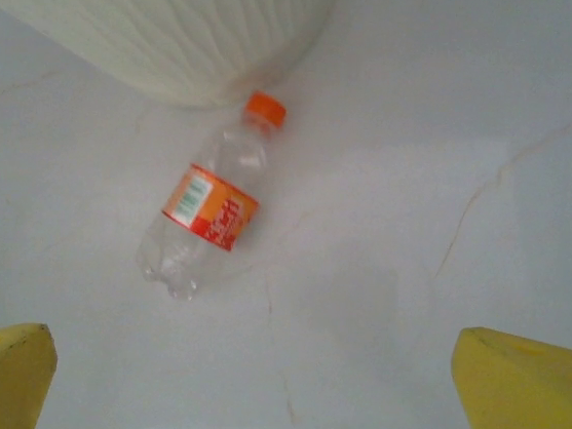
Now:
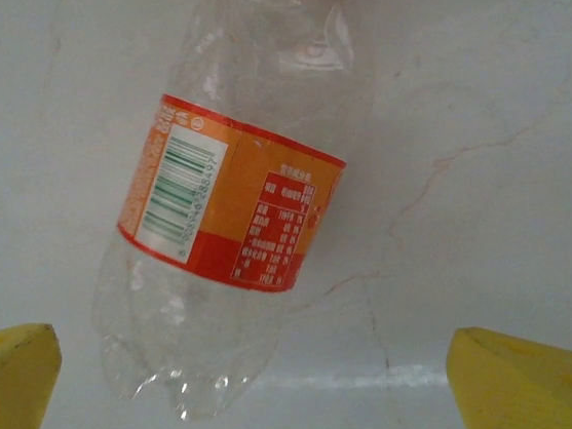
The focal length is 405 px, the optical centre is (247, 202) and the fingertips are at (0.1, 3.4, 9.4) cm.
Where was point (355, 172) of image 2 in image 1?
[267, 213]
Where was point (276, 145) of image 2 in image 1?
[230, 189]
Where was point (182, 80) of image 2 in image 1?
[200, 159]
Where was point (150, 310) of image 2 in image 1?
[170, 244]
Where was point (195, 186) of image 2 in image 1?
[198, 198]
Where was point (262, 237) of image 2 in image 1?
[219, 222]
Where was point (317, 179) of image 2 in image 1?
[245, 205]
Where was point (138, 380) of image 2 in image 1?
[156, 274]
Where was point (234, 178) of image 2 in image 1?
[212, 198]
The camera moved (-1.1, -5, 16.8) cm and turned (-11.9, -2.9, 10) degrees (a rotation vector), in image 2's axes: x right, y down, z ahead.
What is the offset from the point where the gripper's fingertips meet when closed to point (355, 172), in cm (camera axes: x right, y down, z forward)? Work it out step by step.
Match in image 1: (267, 213)
Lens distortion: small
Without the rotation = (267, 213) rotated by (11.9, 2.9, -10) degrees = (282, 123)
Parallax in x = 282 - 355 = -73 px
Pixels from centre = 282 - 247 = 35 px
Depth = (focal length * move right - pixels from centre * move ahead) / parallax = (405 * (-1.1) - 35 * 16.8) / (-73) = (-445.5 - 588) / (-73) = -1033.5 / (-73) = 14.2 cm
Right of the camera = (x - centre x) * depth / focal length = (355 - 247) * 14.2 / 405 = 3.8 cm
Down from the camera = (y - centre y) * depth / focal length = (172 - 202) * 14.2 / 405 = -1.1 cm
From the fingertips = (right, down, depth) - fingertips = (3.8, -1.1, 14.2) - (0.1, 3.4, 9.4) = (3.7, -4.5, 4.8) cm
Between the fingers? no
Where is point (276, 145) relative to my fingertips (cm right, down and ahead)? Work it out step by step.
Match in image 1: (230, 189)
Lens distortion: too large to triangulate
Depth ~ 10.1 cm
Right of the camera = (x - centre x) * depth / focal length = (276 - 247) * 10.1 / 405 = 0.7 cm
Down from the camera = (y - centre y) * depth / focal length = (145 - 202) * 10.1 / 405 = -1.4 cm
From the fingertips = (right, down, depth) - fingertips = (0.7, -1.4, 10.1) - (0.1, 3.4, 9.4) = (0.6, -4.8, 0.7) cm
Between the fingers? no
